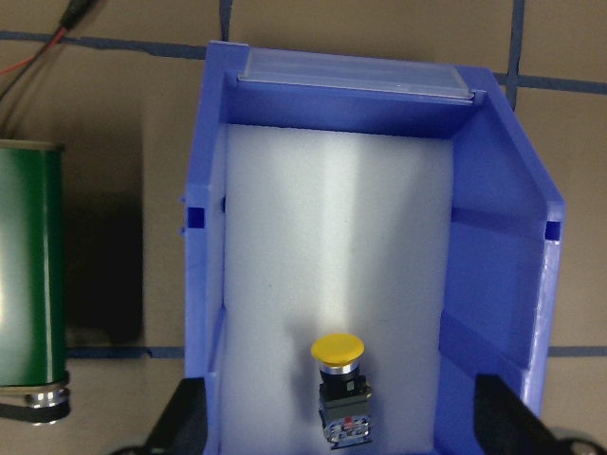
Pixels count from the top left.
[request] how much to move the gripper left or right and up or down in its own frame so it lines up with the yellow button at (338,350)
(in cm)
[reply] 1.1 centimeters right, then 4.8 centimeters down
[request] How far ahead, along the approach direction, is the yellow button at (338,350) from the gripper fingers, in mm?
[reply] 154 millimeters
